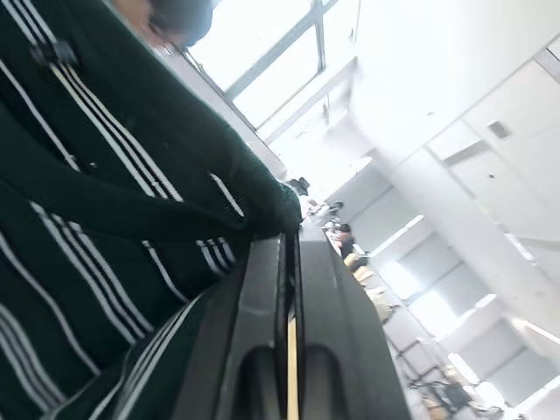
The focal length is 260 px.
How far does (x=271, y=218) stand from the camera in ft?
0.254

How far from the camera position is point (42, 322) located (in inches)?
3.52

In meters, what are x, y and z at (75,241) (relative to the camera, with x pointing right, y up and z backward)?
(-0.073, -0.008, -0.094)

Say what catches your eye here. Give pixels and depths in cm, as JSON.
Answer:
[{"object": "cloth", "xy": [97, 219], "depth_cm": 9.3}]

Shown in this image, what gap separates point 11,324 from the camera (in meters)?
0.086

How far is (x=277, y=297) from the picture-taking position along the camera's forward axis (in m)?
0.058

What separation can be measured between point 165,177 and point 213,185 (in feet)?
0.056

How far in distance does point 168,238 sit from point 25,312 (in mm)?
52

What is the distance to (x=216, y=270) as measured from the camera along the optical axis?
0.319ft

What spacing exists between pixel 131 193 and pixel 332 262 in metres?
0.073

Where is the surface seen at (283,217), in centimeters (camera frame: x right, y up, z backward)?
(0.0, 0.1, -7.7)

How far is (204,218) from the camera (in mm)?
94

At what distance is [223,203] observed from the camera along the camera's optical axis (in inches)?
3.66

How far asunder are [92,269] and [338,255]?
8.6 cm

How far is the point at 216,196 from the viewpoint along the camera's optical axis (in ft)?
0.306
